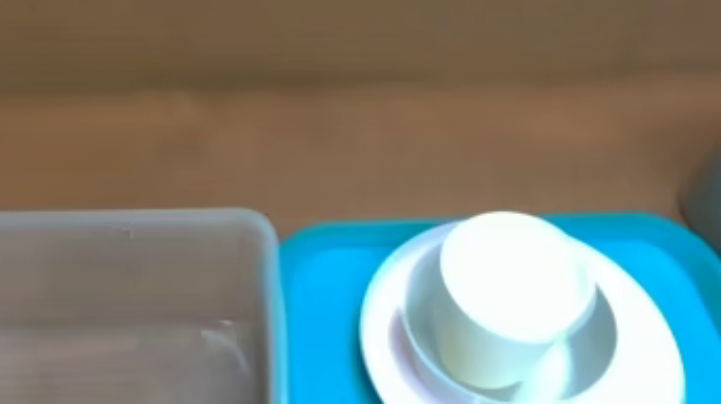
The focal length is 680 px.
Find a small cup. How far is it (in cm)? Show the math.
Location: (512, 289)
Edge pixels: (440, 361), (560, 230)
Apparent size = √((560 − 440)² + (361 − 230)²) = 178 px
Real size ≈ 9.7 cm
Depth = focal length × real size ÷ apparent size = 680 × 9.7 ÷ 178 = 37.1 cm
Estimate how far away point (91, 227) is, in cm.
39.2
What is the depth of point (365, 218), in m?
0.504
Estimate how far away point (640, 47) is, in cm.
58.2
